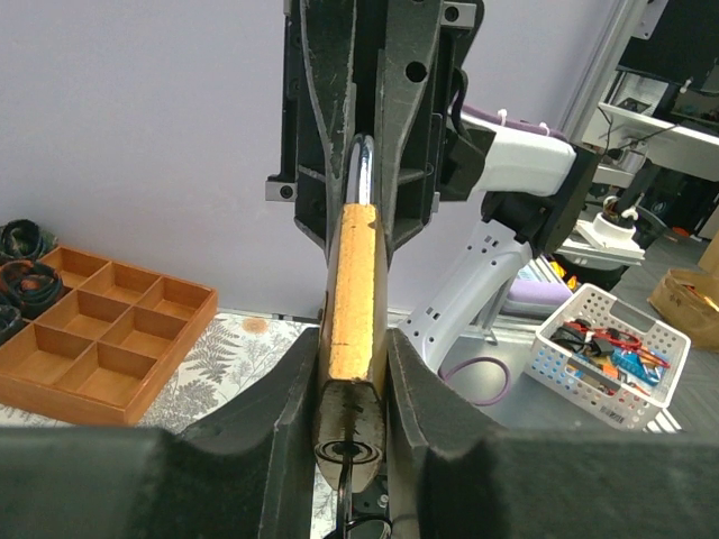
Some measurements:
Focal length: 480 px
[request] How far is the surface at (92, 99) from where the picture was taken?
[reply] Around 66.3 centimetres
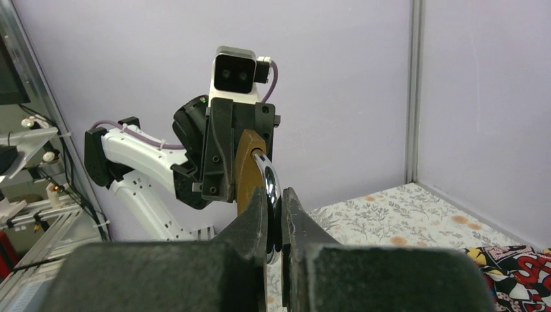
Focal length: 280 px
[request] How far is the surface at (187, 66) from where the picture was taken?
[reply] Around 73.1 centimetres
